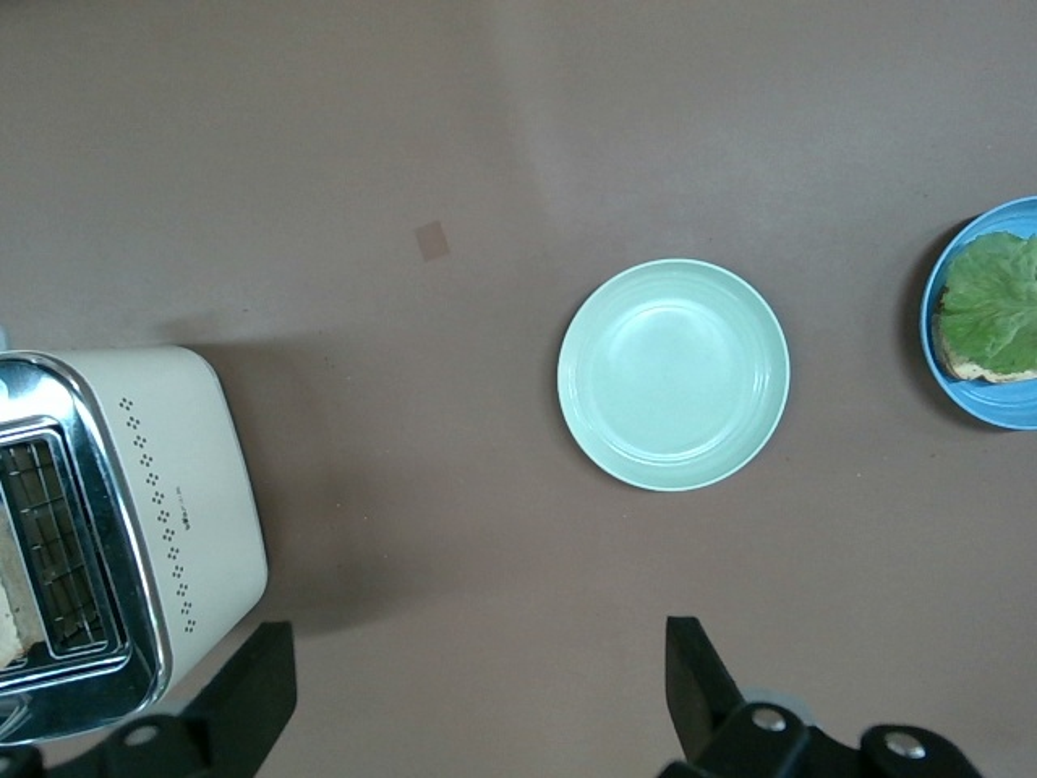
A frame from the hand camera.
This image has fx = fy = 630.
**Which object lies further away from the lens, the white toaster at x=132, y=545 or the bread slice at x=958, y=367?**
The bread slice is deeper.

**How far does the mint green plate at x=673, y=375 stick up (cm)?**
I'd say 1.7 centimeters.

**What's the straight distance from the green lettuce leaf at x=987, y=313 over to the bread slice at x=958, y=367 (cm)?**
That's roughly 5.0 centimeters.

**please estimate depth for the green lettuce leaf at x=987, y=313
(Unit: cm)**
Its depth is about 51.5 centimeters.

